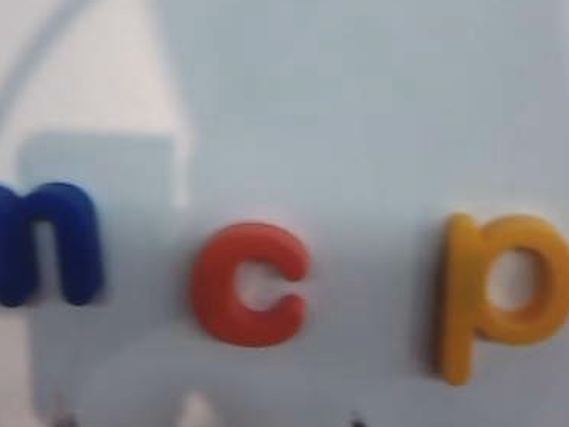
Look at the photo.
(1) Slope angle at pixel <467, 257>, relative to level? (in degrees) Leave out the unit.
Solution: 3
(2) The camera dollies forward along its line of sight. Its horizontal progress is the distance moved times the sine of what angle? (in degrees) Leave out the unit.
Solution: 19
